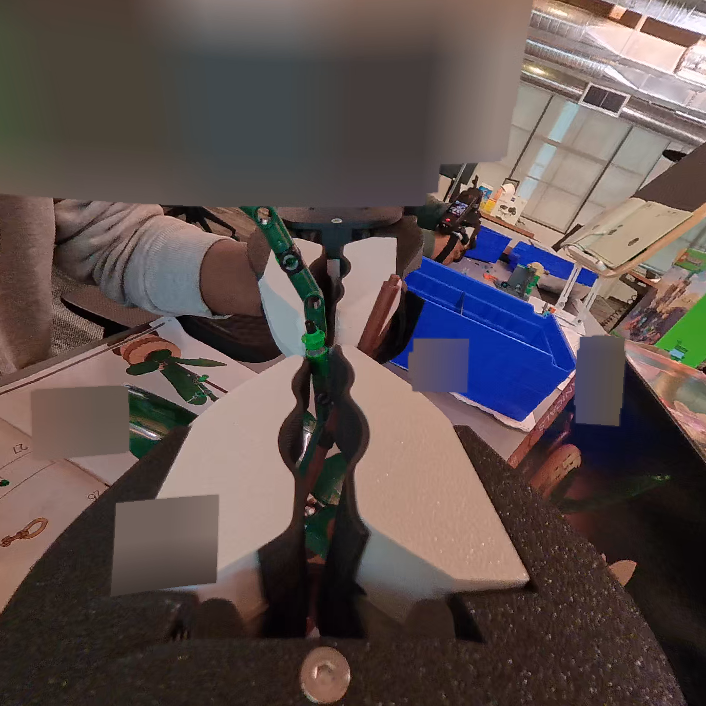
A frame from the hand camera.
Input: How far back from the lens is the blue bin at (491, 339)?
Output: 518mm.
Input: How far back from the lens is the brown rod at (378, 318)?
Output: 147mm.
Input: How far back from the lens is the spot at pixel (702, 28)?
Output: 3812mm.
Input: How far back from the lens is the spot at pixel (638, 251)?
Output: 1026mm.
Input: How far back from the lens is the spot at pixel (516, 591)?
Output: 61mm.
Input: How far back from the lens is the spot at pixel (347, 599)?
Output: 94mm.
